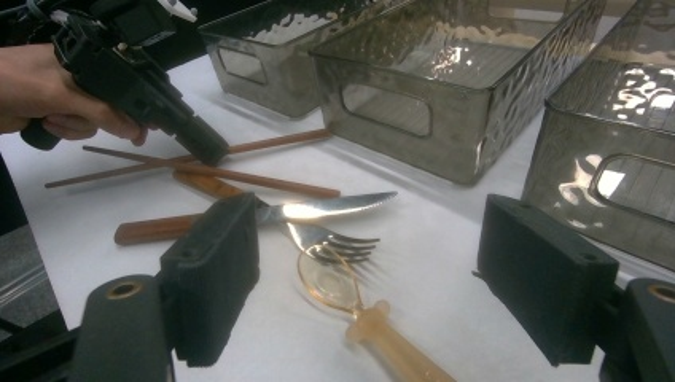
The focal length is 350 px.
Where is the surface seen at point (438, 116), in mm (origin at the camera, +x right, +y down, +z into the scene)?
(66, -48, 226)

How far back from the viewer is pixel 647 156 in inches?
6.20

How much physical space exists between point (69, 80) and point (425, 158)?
10.44 inches

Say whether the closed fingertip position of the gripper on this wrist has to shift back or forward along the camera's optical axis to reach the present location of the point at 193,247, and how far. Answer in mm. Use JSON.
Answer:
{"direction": "back", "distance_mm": 41}

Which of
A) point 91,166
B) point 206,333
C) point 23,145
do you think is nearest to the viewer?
point 206,333

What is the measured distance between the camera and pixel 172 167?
30.8 cm

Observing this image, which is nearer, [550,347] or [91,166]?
[550,347]

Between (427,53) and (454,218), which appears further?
(427,53)

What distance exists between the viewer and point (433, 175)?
264 millimetres

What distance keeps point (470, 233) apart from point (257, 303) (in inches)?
5.44

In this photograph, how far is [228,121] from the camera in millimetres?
374

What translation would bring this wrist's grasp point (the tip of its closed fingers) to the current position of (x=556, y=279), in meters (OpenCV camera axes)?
(0.036, 0.011, -0.043)

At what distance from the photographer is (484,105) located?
20.5cm

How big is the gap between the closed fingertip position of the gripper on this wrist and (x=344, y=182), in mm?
161

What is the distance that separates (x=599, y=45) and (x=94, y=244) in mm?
375

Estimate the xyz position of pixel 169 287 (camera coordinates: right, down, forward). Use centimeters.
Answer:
(-3.2, 1.8, 6.6)

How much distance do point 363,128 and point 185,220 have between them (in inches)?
6.08

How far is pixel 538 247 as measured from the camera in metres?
0.075

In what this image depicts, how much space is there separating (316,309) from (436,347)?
6.7cm

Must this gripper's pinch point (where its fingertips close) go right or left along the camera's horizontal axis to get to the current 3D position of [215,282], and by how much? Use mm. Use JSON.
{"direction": "left", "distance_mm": 33}

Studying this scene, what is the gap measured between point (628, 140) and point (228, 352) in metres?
0.222

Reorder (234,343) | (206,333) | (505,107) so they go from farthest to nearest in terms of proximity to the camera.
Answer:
(505,107), (234,343), (206,333)

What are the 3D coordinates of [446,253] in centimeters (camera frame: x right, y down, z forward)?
(6.7, 3.8, 21.1)

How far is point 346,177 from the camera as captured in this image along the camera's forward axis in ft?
0.910

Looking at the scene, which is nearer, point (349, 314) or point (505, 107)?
point (349, 314)

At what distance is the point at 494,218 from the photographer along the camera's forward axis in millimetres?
90

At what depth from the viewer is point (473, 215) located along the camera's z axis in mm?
230
